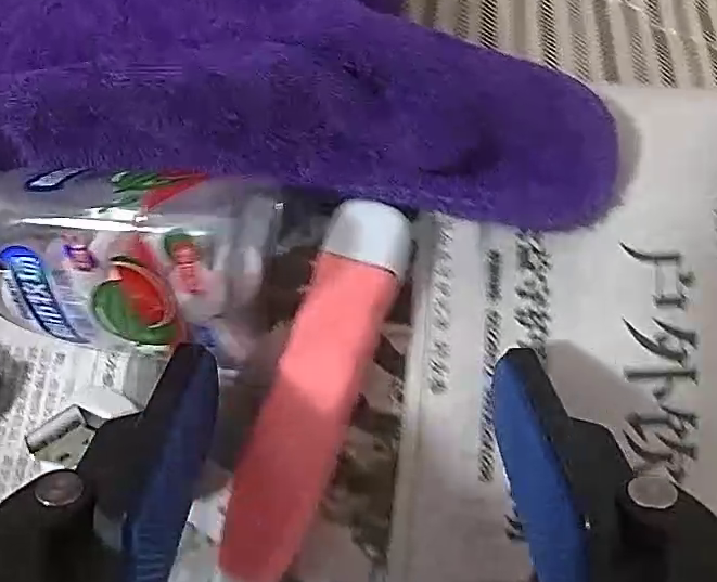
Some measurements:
Which lies at a shorter distance from the camera: point column 630, row 70 or the pink tube located at column 311, row 398?
=> The pink tube located at column 311, row 398
Straight-line distance, the pink tube located at column 311, row 398 to the purple towel located at column 79, row 40?
=> Roughly 5.0 inches
Let me know how far beyond point column 16, row 246 the purple towel located at column 79, row 40 sits along the viewing direction.
=> Roughly 2.2 inches
Tell which is farther away: point column 257, row 91 or point column 630, row 565.
=> Point column 257, row 91
Distance of point column 424, row 260 from the lens?
=> Roughly 5.5 inches
How far is point column 237, row 576 from me, looking through this camera?
=> Roughly 4.4 inches
